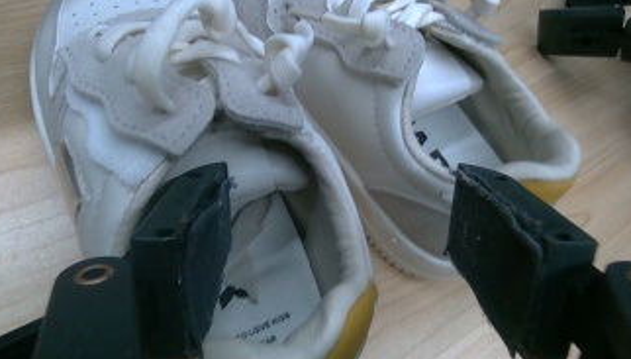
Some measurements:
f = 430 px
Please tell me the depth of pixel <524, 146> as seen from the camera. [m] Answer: 0.150 m
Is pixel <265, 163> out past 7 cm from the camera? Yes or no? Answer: yes
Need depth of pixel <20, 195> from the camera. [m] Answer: 0.136 m
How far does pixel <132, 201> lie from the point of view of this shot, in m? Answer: 0.084 m
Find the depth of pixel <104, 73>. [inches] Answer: 3.9 in
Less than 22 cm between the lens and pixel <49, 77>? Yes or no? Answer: yes
